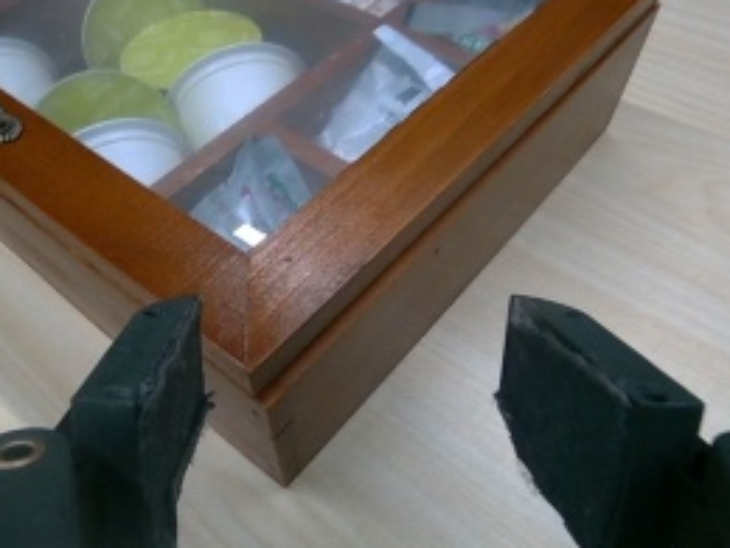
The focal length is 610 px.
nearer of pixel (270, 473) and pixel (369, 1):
pixel (270, 473)
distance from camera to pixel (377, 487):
6 inches
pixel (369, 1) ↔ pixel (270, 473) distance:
6 inches
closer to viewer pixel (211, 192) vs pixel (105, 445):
pixel (105, 445)
